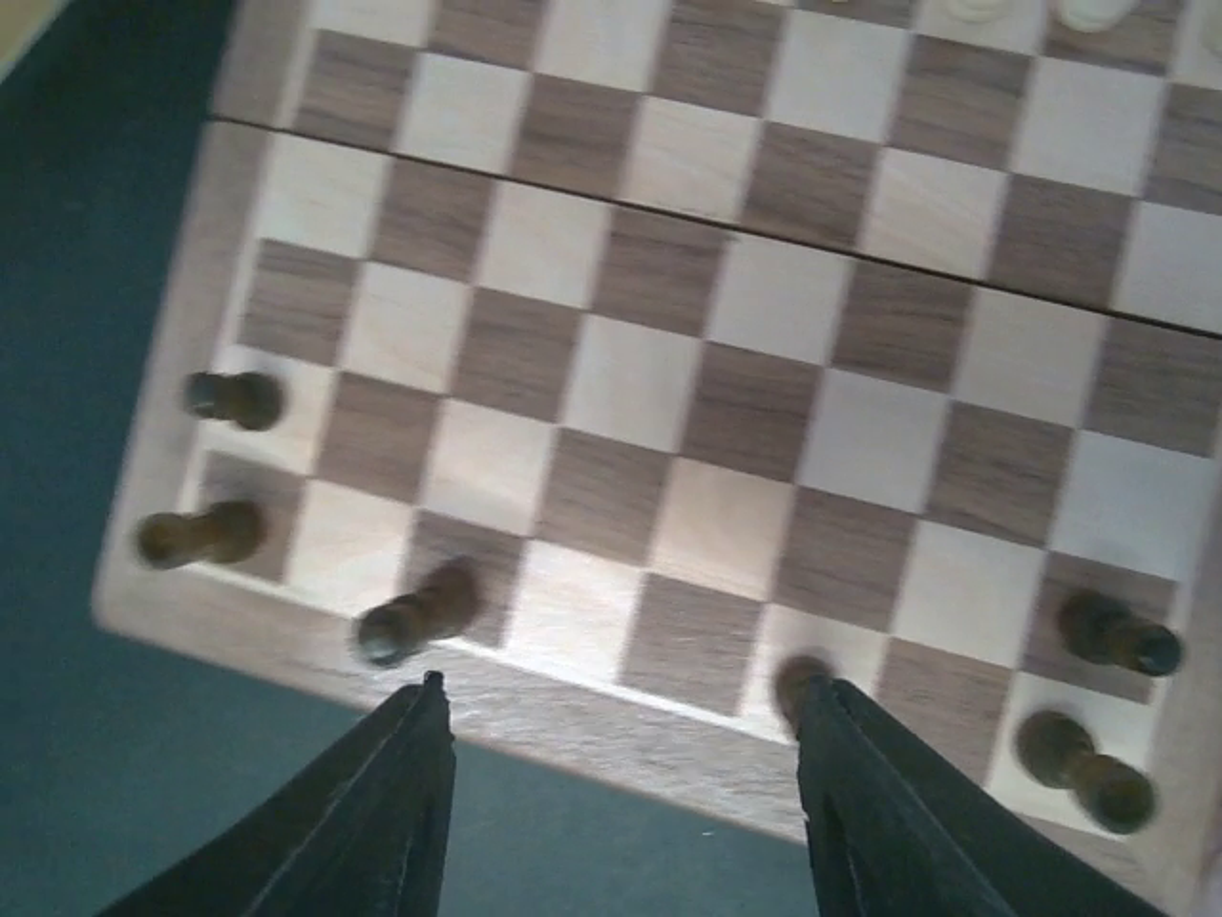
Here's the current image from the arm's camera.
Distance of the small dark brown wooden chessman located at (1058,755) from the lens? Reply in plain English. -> The camera is 6.4 in from the small dark brown wooden chessman located at (1058,755).
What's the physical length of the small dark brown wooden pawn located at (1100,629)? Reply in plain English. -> Somewhere around 1.1 in.
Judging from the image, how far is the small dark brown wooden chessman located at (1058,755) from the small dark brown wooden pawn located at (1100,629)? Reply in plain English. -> Around 1.2 in.
